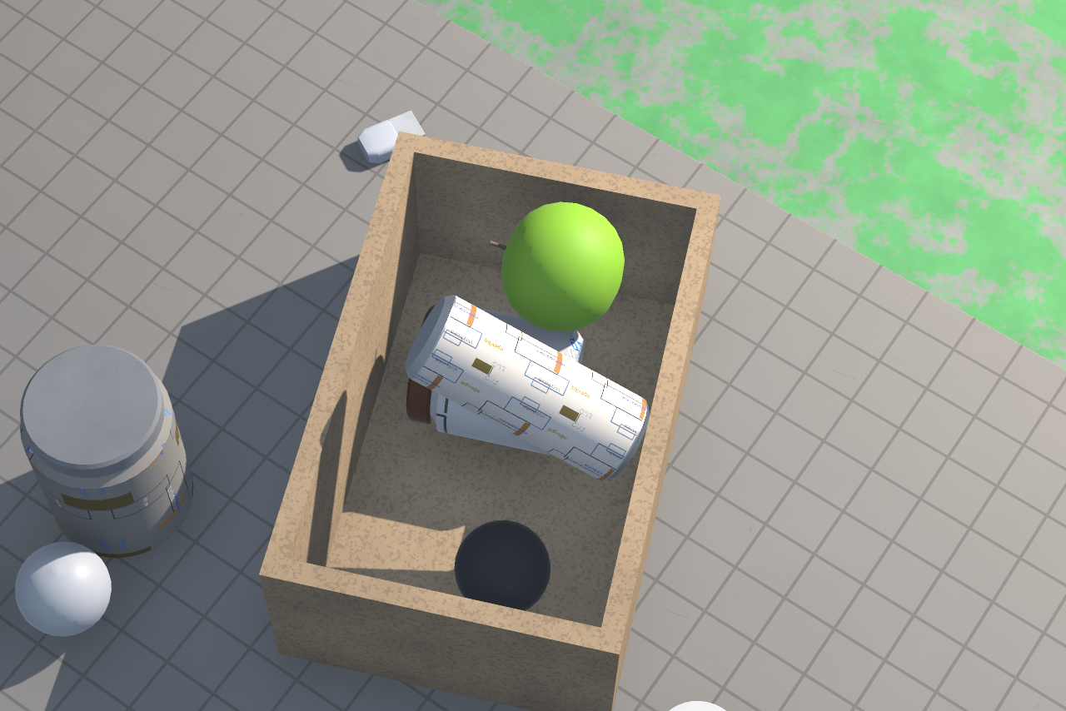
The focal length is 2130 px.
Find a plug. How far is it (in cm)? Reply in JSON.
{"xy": [386, 136], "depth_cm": 142.2}
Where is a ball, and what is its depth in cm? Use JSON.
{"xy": [62, 589], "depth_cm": 122.1}
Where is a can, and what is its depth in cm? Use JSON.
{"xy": [527, 388], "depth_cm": 117.8}
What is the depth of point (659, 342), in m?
1.362
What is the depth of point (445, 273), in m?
1.385
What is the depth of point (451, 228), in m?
1.356
